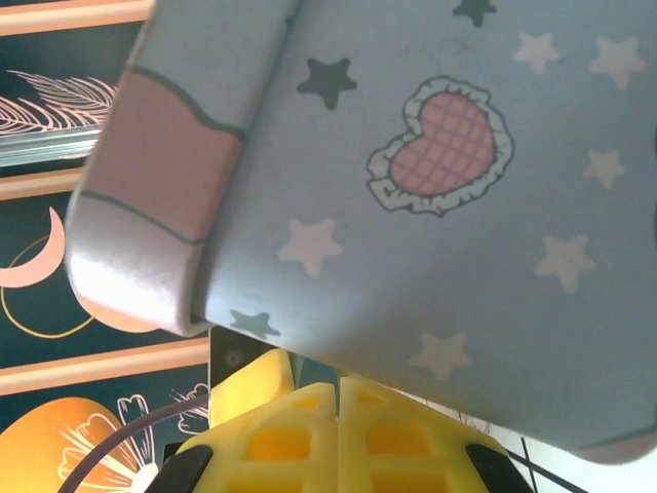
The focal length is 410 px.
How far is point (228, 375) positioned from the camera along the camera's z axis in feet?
0.64

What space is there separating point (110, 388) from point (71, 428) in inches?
3.27

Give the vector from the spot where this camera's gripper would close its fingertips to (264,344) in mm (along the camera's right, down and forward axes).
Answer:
(-34, 13, 111)

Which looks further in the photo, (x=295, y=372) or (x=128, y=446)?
(x=128, y=446)

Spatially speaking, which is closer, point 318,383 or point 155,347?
point 318,383

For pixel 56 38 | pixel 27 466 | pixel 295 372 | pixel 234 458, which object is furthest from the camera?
pixel 27 466

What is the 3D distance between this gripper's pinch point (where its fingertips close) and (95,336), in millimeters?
727

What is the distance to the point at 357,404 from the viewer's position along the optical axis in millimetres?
76

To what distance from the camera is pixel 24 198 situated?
743 millimetres

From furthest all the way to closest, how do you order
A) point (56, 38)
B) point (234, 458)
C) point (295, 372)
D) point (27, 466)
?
point (27, 466), point (56, 38), point (295, 372), point (234, 458)

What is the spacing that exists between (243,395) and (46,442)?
2.404 feet

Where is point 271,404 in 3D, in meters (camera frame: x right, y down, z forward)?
(-0.011, 0.029, 0.077)

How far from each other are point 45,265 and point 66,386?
0.22 metres

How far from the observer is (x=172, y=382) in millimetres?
675

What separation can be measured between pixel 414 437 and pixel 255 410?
29 mm

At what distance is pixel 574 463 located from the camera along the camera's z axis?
6.52 inches

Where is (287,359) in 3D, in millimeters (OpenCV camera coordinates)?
(-11, 31, 115)

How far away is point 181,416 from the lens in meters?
0.66

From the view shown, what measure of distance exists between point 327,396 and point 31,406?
0.79 m

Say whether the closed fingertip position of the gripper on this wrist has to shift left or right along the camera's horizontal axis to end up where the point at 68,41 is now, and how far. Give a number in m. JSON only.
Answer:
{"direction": "left", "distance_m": 0.365}

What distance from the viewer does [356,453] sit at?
0.198 feet

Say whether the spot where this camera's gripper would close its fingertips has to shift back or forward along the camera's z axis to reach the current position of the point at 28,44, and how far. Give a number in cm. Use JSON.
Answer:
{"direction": "forward", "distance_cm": 46.2}

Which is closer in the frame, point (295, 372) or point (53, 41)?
point (295, 372)

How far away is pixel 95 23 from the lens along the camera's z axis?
0.54 m

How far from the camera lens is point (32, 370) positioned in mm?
673

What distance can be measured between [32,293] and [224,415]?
0.76 m

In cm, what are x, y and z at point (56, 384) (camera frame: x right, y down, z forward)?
(-45.1, 22.3, 66.8)
